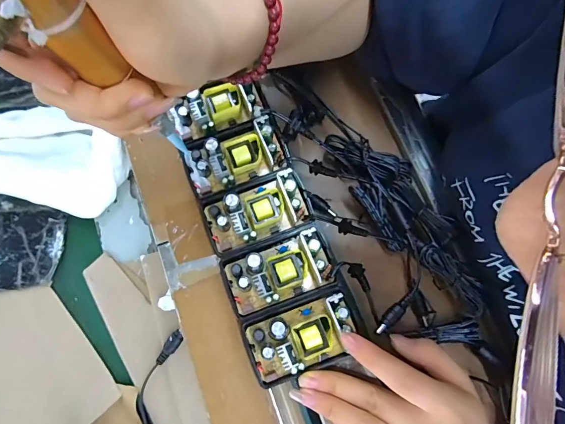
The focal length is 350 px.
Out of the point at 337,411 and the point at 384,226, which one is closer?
the point at 337,411

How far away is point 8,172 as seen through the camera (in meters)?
0.29

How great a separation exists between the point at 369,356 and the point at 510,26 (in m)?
0.21

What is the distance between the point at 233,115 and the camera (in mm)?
295

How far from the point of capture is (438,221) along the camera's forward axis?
31.2 centimetres

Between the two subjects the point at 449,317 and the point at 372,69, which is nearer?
the point at 449,317

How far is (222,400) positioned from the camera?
0.26m

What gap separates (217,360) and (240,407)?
0.121 feet

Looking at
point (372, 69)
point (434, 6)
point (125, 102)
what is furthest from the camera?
point (372, 69)

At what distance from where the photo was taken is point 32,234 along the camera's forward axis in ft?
1.05

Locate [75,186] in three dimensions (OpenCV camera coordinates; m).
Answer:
(-0.194, -0.024, 0.320)

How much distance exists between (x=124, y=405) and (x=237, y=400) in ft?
0.36

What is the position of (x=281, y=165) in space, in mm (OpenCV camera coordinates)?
(-2, -38, 290)

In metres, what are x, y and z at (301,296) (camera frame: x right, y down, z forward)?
(0.014, 0.063, 0.267)

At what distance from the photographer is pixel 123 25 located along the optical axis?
121 millimetres

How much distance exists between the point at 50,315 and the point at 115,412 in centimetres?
10.5

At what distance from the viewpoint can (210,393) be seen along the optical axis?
0.26 meters

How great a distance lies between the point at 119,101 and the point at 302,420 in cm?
24.5

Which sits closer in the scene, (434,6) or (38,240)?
(434,6)

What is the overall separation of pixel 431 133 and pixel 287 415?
0.911 ft

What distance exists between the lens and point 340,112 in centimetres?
37.9

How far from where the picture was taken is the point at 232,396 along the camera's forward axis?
0.26m

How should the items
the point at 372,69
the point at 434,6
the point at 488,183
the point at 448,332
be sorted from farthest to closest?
the point at 372,69 > the point at 448,332 > the point at 488,183 > the point at 434,6
